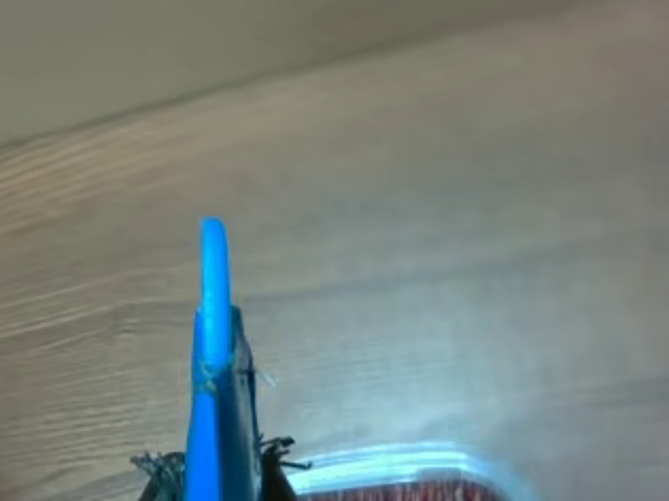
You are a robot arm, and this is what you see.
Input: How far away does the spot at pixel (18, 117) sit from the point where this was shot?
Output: about 19.4 inches
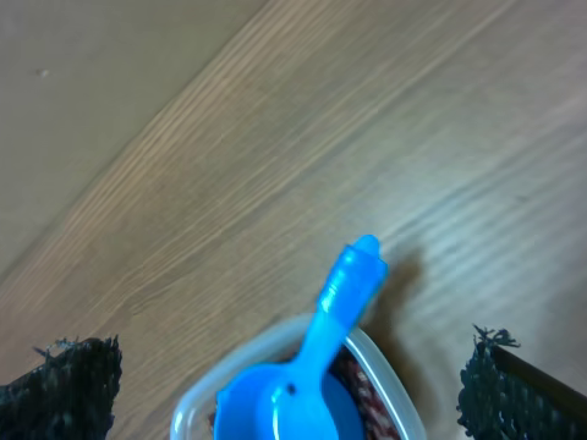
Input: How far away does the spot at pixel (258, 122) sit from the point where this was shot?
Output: about 14.2 inches
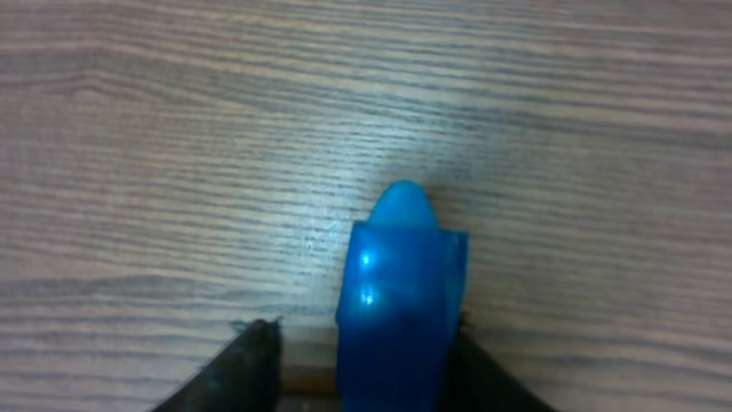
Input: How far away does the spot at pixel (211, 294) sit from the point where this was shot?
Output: about 6.6 inches
